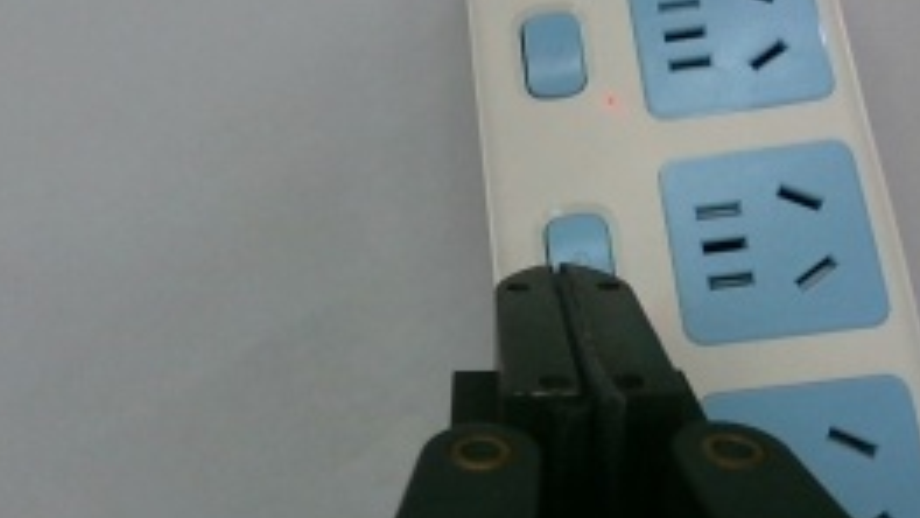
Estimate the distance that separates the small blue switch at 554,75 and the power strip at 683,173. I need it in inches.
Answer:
1.2 in
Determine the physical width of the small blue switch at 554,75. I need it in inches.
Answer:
0.5 in
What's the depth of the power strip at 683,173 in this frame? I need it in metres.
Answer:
0.139 m
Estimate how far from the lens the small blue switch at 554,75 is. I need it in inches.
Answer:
5.8 in
